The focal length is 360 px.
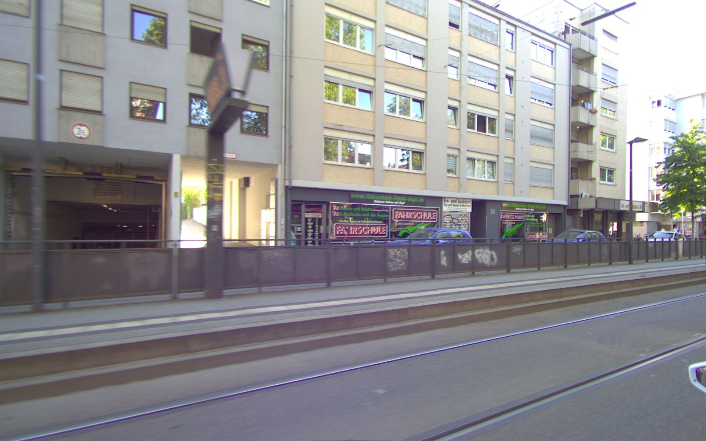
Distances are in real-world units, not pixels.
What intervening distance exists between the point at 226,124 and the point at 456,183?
1802 cm

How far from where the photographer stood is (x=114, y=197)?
22885 millimetres

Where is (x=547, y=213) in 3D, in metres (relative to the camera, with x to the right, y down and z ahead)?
(14.96, -0.71, 28.27)

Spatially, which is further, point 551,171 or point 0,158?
point 551,171

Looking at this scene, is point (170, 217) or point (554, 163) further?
point (554, 163)

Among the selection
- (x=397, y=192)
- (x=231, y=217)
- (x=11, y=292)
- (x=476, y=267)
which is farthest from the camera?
(x=231, y=217)

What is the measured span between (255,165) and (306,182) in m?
2.68

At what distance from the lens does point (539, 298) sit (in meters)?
6.94

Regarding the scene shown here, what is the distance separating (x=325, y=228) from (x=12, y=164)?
1342 centimetres

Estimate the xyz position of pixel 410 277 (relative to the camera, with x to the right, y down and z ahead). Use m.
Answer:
(1.27, 1.22, 8.45)

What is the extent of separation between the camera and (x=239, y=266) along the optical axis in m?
6.57

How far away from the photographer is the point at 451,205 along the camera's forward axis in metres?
21.7

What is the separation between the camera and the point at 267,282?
6775 millimetres

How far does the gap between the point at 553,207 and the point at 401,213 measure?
1422 cm

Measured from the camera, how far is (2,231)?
15.0 m

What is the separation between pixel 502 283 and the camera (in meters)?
7.40

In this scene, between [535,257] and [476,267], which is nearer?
[476,267]

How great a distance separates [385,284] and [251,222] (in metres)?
14.0

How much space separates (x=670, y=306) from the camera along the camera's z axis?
7.00m

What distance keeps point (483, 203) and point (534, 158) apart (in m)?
5.97

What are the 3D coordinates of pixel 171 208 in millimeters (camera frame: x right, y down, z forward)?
(-7162, -562, 14056)

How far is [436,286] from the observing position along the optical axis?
6.93 metres

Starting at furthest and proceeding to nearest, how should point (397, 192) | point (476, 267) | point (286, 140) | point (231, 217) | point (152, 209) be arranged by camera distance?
point (152, 209)
point (231, 217)
point (397, 192)
point (286, 140)
point (476, 267)
